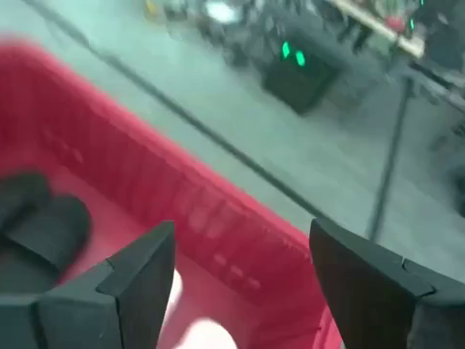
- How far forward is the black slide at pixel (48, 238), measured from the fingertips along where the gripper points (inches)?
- About 11 in
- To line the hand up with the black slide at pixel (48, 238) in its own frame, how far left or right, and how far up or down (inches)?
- Left: 10 in, then down: 7 in
